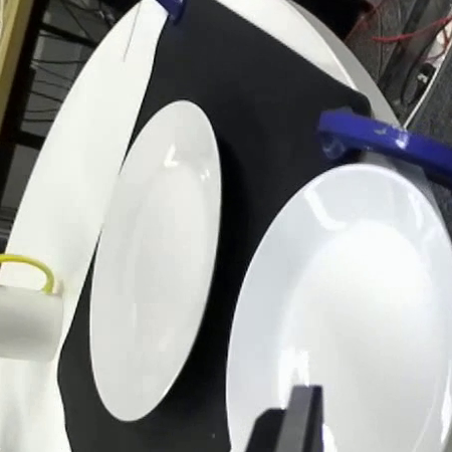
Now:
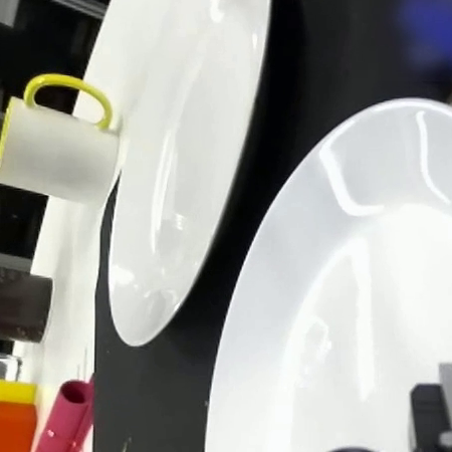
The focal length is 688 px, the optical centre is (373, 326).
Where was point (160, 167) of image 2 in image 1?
[128, 290]
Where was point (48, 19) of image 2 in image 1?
out of view
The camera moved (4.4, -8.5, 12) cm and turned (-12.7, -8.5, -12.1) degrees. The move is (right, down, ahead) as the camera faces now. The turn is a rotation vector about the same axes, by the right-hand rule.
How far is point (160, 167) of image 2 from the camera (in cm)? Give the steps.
In image 1: (128, 290)
Lens distortion: small
With the camera's turn undone = (128, 290) rotated by (12.7, 8.5, 12.1) degrees = (259, 97)
Shift in x = 259 - 160 = 99 px
Pixels from centre = 259 - 373 = -114 px
Depth = (focal length * move right - pixels from centre * move ahead) / shift = (688 * 4.4 - (-114) * 12) / 99 = (3027.2 - (-1368)) / 99 = 4395.2 / 99 = 44.4 cm
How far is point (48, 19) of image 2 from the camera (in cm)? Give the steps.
In image 1: out of view, so can't triangulate
Estimated depth: about 381.7 cm
